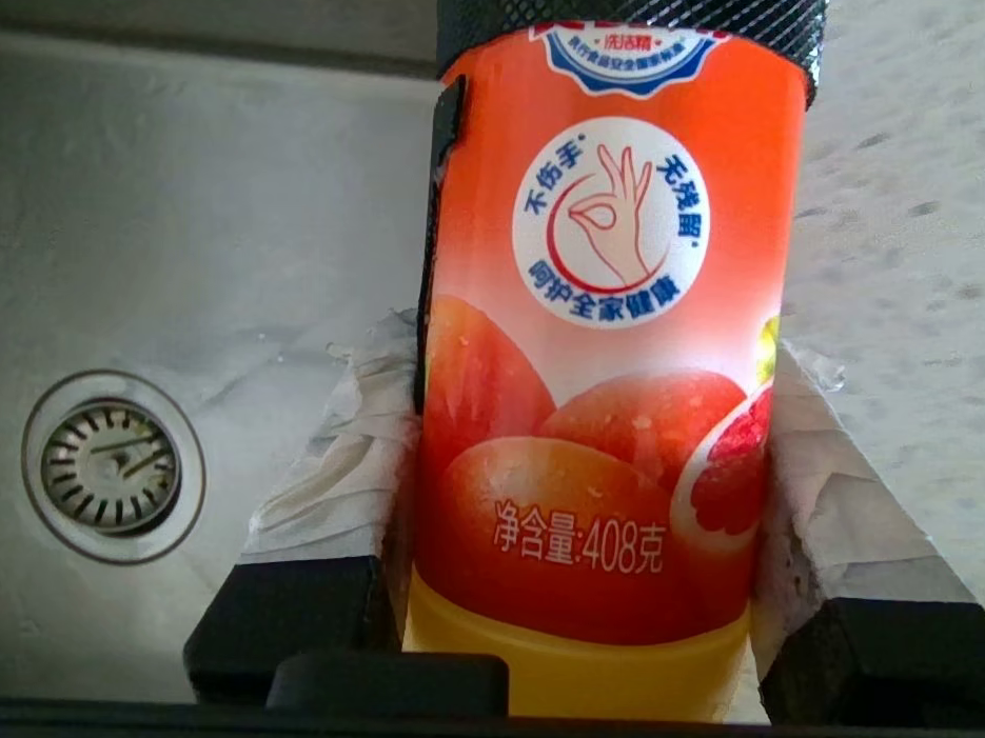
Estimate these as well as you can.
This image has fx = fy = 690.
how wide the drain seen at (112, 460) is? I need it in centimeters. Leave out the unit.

10.8

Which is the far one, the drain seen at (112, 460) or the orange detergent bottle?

drain

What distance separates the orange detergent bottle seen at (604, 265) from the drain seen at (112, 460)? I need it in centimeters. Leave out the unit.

39.3

